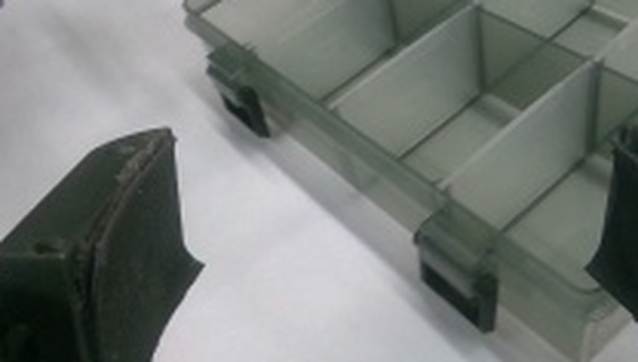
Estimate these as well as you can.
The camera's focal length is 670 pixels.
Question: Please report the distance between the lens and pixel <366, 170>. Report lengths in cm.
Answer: About 20.8cm from the camera.

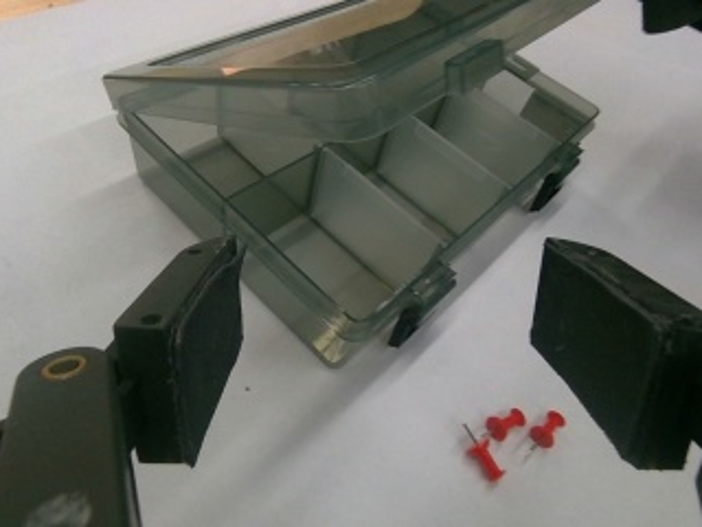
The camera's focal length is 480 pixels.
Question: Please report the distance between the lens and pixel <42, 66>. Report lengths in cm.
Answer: About 24.1cm from the camera.

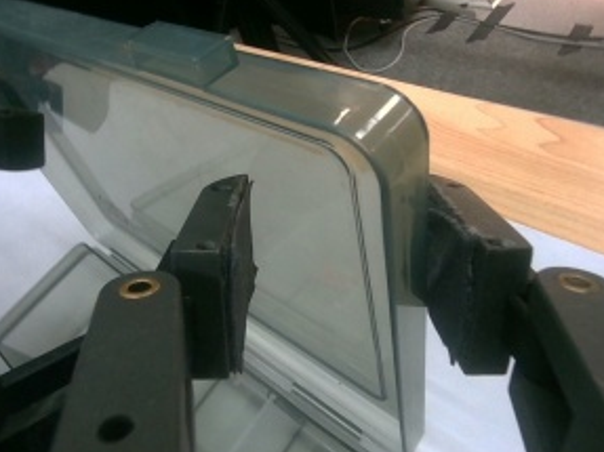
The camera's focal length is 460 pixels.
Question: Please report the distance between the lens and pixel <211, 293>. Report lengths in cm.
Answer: About 7.4cm from the camera.

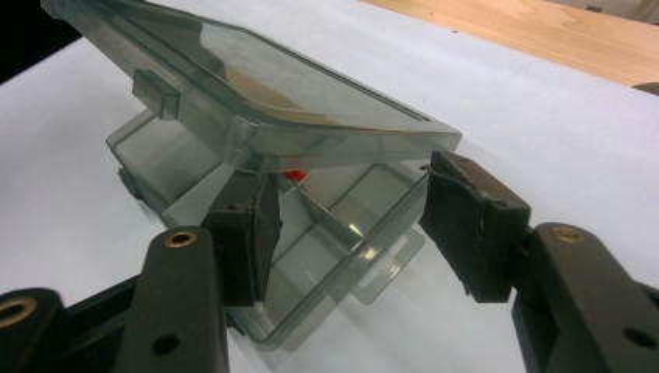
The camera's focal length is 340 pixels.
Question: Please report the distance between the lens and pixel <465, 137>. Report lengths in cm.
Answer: About 22.7cm from the camera.

